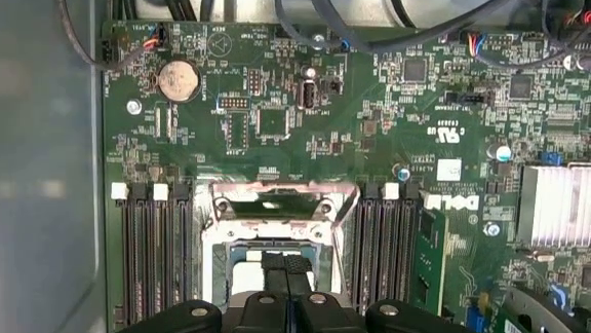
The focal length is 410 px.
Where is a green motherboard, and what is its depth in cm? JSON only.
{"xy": [238, 104], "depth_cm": 21.4}
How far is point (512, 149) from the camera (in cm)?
22.1
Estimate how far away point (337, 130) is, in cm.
21.7
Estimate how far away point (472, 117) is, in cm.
21.8
